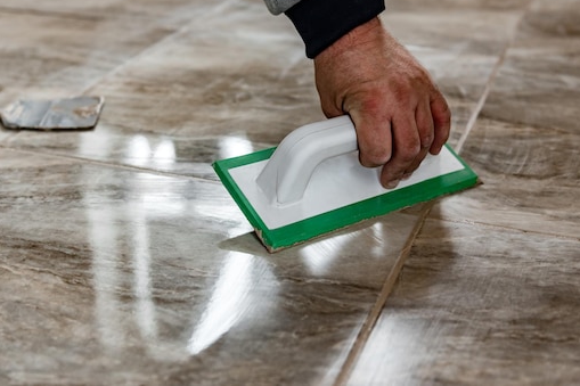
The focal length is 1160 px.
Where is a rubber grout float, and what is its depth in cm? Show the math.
Location: (327, 183)
Endpoints: (229, 190), (475, 174)
Size in the image = √((475 − 229)² + (190 − 174)²) = 247 px
Physical size ≈ 22.6 cm
Depth = focal length × physical size ÷ size in the image = 1160 × 22.6 ÷ 247 = 106.1 cm
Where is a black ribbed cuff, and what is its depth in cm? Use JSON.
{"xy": [336, 8], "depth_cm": 104.4}
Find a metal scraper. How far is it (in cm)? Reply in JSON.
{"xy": [23, 114], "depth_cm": 131.1}
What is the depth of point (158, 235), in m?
1.063
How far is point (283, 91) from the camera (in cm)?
140.0
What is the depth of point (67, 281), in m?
0.997
